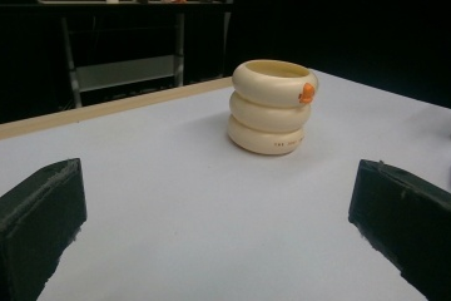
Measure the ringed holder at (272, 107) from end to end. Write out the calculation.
Actual size ≈ 9.5 cm
Endpoints: (230, 101), (309, 113)
Apparent size = sqrt((309 - 230)^2 + (113 - 101)^2) = 80 px
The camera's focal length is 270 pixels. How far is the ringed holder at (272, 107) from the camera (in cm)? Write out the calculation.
Depth = focal length * actual size / apparent size = 270 * 9.5 / 80 = 32.1 cm
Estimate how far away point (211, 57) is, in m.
2.422
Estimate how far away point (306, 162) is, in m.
0.340
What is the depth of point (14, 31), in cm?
117.5
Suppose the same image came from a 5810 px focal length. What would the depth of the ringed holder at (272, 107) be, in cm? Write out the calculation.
Depth = focal length * actual size / apparent size = 5810 * 9.5 / 80 = 689.9 cm
